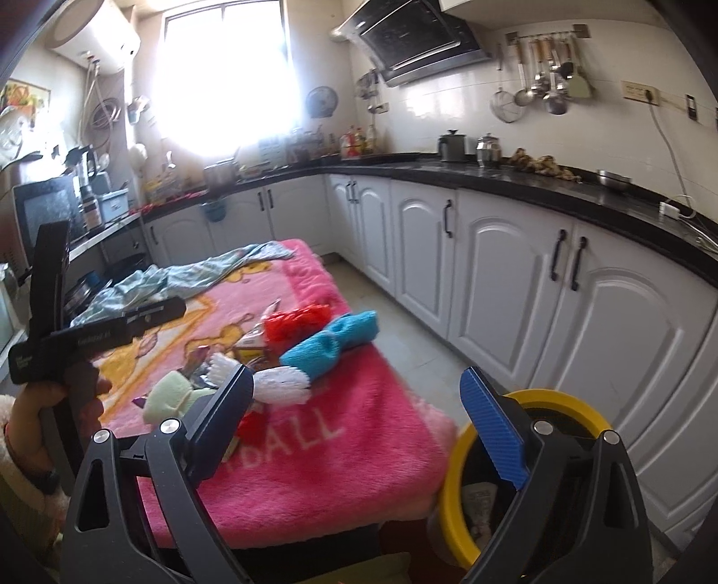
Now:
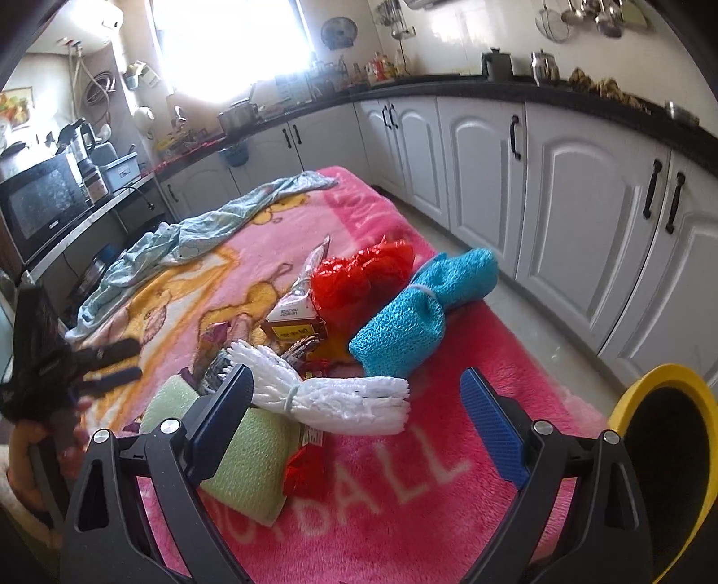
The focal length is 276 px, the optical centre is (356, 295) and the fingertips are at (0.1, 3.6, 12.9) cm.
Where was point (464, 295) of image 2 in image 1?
[354, 337]
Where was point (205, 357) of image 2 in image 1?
[191, 367]
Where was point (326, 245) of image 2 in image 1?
[277, 303]
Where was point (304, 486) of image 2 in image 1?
[247, 438]
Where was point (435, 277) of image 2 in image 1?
[338, 327]
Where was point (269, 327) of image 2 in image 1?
[236, 350]
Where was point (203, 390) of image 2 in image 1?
[192, 385]
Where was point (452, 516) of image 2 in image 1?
[331, 457]
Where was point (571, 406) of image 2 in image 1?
[421, 408]
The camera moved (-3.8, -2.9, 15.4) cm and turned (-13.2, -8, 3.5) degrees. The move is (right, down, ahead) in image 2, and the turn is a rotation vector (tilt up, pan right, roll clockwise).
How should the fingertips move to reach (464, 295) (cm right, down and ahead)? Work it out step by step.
Same point in image 1: (354, 337)
Lens distortion: too large to triangulate
Depth by eye ≈ 21.0 cm
Right of the camera ≈ 8.7 cm
Down from the camera ≈ 0.0 cm
From the fingertips = (right, down, depth) − fingertips = (8.7, 0.0, 21.0) − (0.1, 3.6, 12.9) = (8.6, -3.6, 8.1) cm
Would closing now pinch that exact spot? no
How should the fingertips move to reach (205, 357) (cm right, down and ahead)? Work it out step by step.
Same point in image 1: (191, 367)
Lens distortion: too large to triangulate
Depth by eye ≈ 24.6 cm
Right of the camera ≈ -15.5 cm
Down from the camera ≈ 6.4 cm
From the fingertips = (right, down, depth) − fingertips = (-15.5, 6.4, 24.6) − (0.1, 3.6, 12.9) = (-15.6, 2.8, 11.7) cm
Would closing now pinch that exact spot? no
